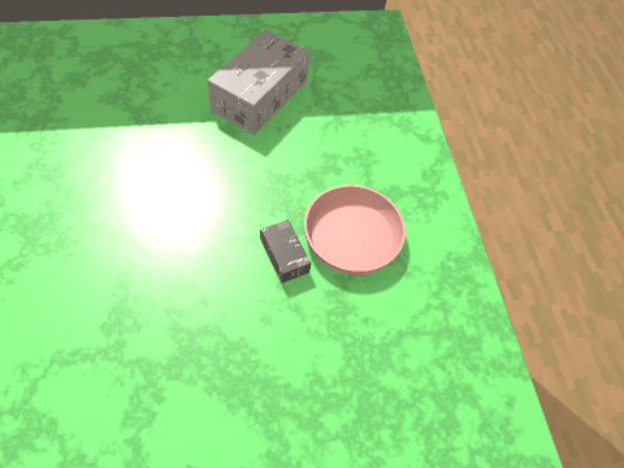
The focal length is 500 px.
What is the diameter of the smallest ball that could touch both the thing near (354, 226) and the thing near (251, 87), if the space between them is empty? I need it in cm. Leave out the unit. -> 13
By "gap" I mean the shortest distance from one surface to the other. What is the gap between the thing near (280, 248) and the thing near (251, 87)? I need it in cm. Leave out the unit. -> 14
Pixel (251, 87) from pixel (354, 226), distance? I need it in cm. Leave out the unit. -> 21
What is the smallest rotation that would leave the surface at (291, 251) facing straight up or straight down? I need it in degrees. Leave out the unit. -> 0
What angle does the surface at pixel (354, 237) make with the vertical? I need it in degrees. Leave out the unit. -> 90
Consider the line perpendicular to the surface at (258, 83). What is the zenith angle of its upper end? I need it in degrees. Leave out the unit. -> 0
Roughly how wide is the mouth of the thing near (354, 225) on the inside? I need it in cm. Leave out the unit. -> 10
